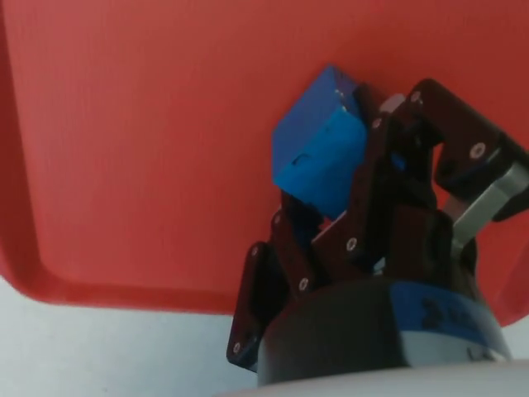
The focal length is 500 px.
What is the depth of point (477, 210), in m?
0.148
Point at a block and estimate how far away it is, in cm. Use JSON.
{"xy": [318, 153], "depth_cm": 22.7}
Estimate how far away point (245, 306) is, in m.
0.216
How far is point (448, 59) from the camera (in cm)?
26.5
